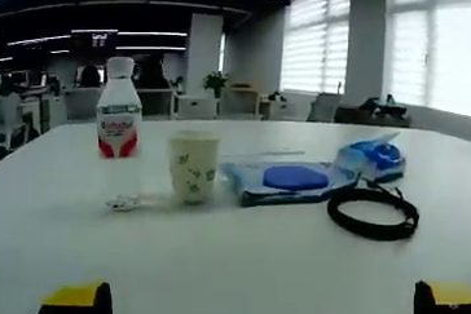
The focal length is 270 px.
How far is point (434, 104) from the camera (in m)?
2.234
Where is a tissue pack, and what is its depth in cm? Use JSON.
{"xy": [374, 159], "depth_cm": 48.8}
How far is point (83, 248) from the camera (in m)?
0.215
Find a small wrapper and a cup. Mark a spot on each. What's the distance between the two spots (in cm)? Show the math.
Small wrapper: at (123, 204), depth ≈ 32.0 cm
Cup: at (192, 167), depth ≈ 32.1 cm
Difference in the image plane ≈ 11.1 cm
Depth difference = 32.1 - 32.0 = 0.1 cm
Straight-line distance = √(difference in the image plane² + depth difference²) = √(11.1² + 0.1²) = 11.1 cm
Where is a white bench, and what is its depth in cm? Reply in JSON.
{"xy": [249, 286], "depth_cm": 20.7}
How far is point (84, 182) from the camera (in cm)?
37.4
